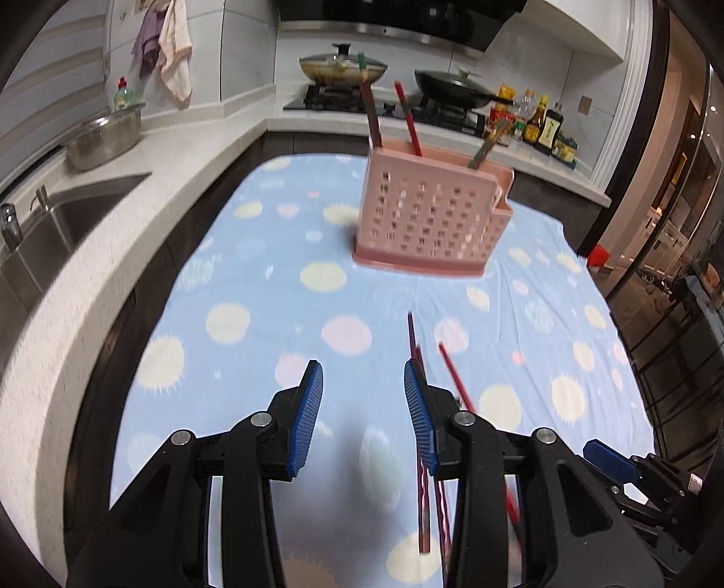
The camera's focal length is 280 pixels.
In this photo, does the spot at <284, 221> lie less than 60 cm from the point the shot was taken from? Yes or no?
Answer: Yes.
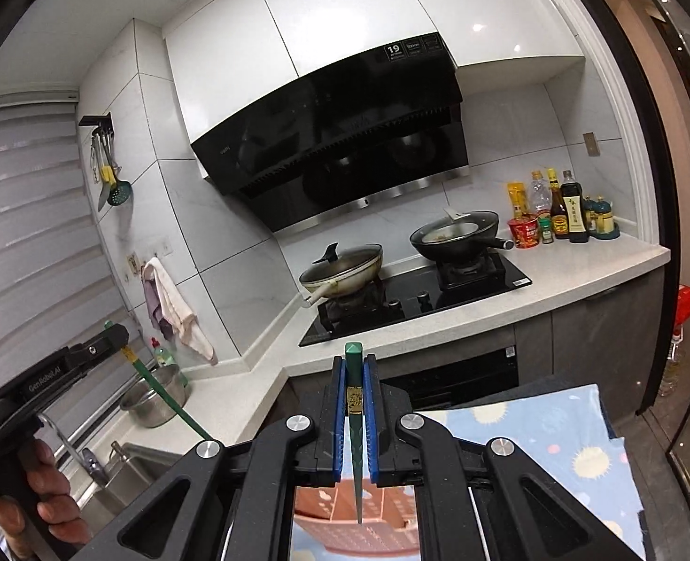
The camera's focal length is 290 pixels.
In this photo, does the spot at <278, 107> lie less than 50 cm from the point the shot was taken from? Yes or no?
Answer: No.
